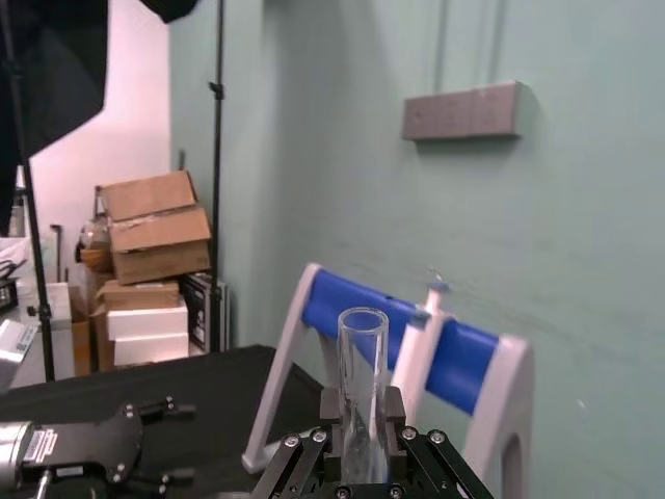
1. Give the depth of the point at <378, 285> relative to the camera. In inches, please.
Approximately 40.8in
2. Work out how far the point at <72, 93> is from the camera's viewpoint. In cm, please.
Approximately 108.9cm
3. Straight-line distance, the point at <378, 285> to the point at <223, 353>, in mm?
Approximately 407mm
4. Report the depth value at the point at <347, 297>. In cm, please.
Approximately 47.5cm
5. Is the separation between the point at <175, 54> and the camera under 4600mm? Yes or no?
Yes
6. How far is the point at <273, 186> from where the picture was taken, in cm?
Approximately 145.8cm
